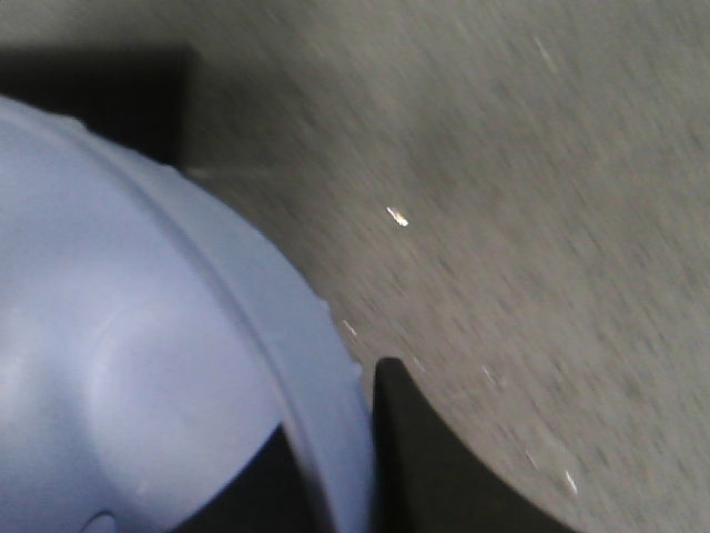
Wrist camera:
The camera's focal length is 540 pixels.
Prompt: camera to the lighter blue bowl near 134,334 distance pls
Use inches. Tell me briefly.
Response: 5.7 inches from the camera.

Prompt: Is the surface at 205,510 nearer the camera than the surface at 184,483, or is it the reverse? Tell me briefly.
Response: Looks like the surface at 205,510.

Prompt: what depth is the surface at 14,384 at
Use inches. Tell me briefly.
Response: Roughly 5.9 inches from the viewpoint.

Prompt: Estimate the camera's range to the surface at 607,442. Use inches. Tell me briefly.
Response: Estimated at 10.9 inches.

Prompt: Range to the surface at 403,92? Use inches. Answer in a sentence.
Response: That's 12.4 inches.

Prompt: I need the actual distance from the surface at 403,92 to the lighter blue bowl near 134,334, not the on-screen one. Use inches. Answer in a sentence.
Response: The distance is about 8.7 inches.

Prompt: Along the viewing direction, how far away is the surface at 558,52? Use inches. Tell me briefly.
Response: Roughly 12.1 inches.

